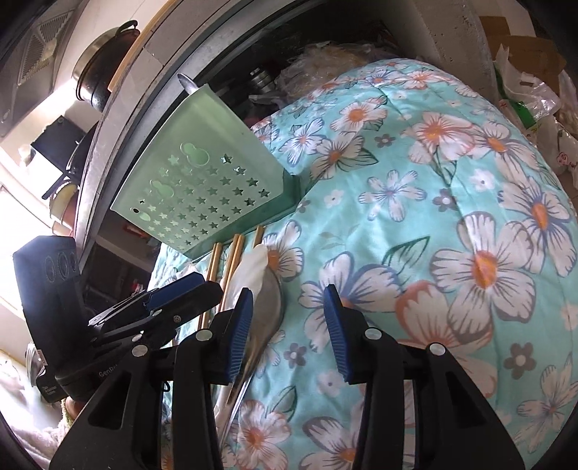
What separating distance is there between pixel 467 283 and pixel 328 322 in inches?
2.98

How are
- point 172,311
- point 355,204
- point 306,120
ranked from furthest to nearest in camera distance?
point 306,120, point 355,204, point 172,311

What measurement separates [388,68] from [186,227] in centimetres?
35.7

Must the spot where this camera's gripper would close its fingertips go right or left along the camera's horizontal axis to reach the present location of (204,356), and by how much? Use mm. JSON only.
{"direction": "left", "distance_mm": 30}

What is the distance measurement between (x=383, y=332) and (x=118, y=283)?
169.2 centimetres

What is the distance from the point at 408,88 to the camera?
18.0cm

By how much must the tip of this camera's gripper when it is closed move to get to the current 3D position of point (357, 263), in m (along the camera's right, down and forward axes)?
(0.043, -0.022, 0.004)

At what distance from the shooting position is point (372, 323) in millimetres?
109

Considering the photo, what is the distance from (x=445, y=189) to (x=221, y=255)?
226 millimetres

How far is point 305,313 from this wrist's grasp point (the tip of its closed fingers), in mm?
22

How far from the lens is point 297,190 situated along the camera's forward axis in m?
0.220

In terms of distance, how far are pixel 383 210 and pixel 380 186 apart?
22 mm

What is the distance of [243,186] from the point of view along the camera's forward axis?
7.78 inches

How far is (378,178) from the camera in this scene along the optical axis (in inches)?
5.97

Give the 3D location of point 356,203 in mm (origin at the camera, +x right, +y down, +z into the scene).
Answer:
(51, -26, 155)

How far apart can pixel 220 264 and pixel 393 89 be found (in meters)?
0.289

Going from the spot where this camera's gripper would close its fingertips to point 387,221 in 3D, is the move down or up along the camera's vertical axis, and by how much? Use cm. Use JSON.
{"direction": "up", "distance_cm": 4.8}

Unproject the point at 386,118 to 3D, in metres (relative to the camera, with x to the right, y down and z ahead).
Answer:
(0.097, -0.117, 0.177)

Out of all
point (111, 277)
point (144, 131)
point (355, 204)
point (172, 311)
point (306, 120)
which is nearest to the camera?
point (172, 311)

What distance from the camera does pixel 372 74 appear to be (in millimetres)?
245

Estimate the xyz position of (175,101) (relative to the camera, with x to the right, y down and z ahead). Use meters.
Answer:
(-0.215, -0.265, 0.328)

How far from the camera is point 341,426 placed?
3.50 inches

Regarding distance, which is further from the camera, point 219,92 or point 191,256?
point 219,92

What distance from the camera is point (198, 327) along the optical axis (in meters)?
0.207

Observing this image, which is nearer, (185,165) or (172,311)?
(172,311)

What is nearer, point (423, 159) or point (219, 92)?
point (423, 159)

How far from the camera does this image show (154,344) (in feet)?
0.331
